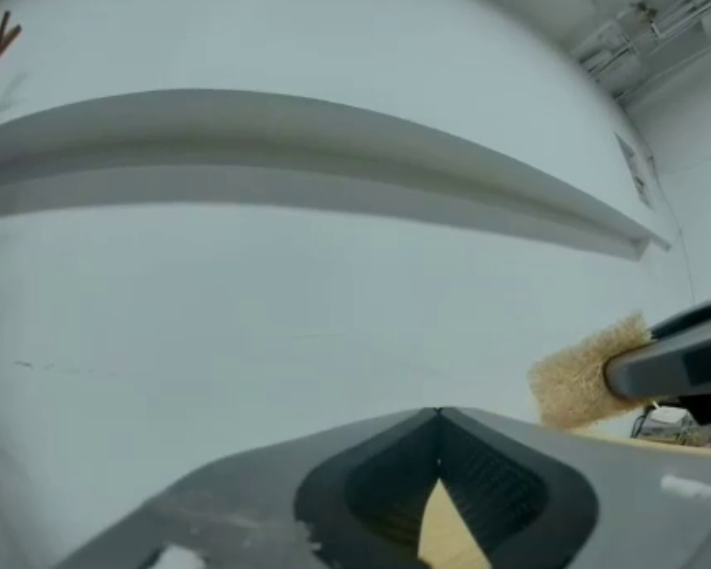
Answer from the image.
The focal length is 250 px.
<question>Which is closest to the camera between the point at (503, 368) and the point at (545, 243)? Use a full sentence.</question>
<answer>Of the point at (503, 368) and the point at (545, 243), the camera is closer to the point at (503, 368).</answer>
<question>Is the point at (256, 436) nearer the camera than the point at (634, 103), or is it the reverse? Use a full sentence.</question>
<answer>Comparing the point at (256, 436) with the point at (634, 103), the nearer to the camera is the point at (256, 436).</answer>
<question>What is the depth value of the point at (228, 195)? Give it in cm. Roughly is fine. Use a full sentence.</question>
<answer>Seen from the camera, the point at (228, 195) lies at a depth of 51 cm.</answer>
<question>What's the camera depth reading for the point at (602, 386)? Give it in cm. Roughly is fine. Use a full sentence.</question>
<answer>The z-distance from the camera to the point at (602, 386) is 9 cm.</answer>
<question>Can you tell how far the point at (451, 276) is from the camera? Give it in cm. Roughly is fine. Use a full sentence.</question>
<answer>As far as I can tell, the point at (451, 276) is 59 cm from the camera.</answer>
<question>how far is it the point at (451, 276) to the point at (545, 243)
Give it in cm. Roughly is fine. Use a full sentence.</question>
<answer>Measured point to point, the point at (451, 276) and the point at (545, 243) are 44 cm apart.</answer>
